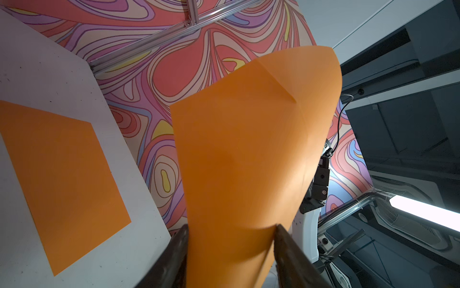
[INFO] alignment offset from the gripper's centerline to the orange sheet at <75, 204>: 31.6 cm left, 16.7 cm down.
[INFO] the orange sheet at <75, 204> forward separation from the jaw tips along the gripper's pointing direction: 17.6 cm.
